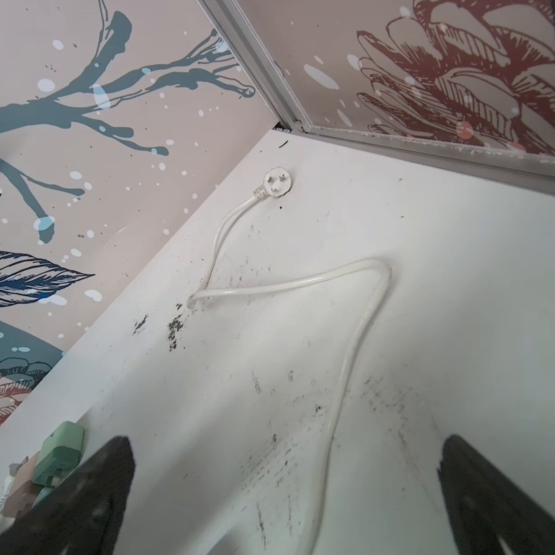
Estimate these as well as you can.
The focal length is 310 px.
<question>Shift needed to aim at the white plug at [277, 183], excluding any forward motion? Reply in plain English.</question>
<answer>0.6 cm left and 0.8 cm up should do it.</answer>
